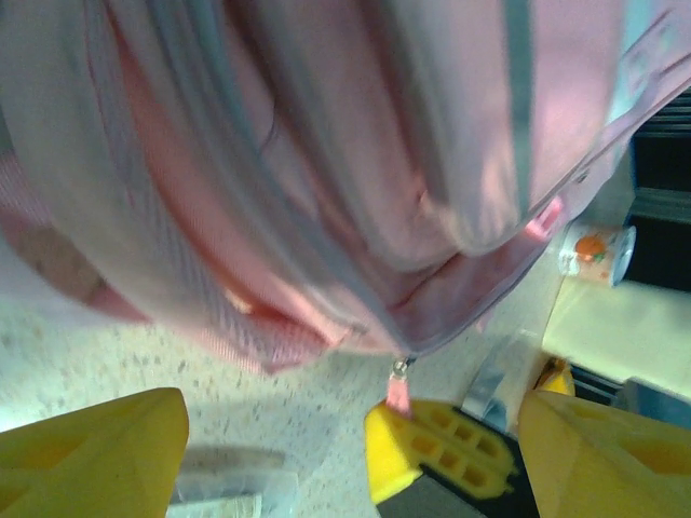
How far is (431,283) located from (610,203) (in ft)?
1.819

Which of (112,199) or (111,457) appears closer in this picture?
(111,457)

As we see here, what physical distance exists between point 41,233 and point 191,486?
12.8 cm

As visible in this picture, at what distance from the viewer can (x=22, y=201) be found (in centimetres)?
13.2

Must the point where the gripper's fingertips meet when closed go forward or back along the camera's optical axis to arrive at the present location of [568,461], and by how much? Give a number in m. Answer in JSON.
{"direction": "back", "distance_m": 0.019}

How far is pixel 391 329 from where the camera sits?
6.58 inches

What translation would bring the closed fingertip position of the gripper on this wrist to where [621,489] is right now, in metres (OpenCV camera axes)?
(0.038, -0.001, -0.033)

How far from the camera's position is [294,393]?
24.3 cm

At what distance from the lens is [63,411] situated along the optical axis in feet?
0.512

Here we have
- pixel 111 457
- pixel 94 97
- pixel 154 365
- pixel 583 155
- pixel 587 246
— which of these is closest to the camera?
pixel 111 457

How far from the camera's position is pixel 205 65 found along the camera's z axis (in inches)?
4.11

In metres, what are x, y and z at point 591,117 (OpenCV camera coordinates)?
(0.130, -0.075, 0.220)

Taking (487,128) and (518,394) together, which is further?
(518,394)

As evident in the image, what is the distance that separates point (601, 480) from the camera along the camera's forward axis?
6.4cm

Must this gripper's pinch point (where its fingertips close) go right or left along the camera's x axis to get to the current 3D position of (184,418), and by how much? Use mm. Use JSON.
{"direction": "left", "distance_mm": 38}

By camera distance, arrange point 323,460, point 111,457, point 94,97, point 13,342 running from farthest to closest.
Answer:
point 323,460 → point 13,342 → point 94,97 → point 111,457

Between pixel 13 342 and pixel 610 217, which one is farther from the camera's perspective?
pixel 610 217

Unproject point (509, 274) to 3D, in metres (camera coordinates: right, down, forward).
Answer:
(0.100, 0.010, 0.257)

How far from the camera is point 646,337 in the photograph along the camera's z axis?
1.586ft

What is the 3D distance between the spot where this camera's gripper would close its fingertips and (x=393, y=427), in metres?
0.106

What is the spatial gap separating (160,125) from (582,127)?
20.7 cm

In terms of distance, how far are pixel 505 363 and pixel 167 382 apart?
1.311 feet

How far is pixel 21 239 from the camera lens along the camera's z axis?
13.4 centimetres

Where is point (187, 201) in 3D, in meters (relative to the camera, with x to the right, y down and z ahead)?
(-0.046, -0.017, 0.122)

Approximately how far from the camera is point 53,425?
2.86 inches

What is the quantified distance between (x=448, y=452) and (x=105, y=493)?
0.152 metres

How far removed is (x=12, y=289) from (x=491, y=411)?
392 mm
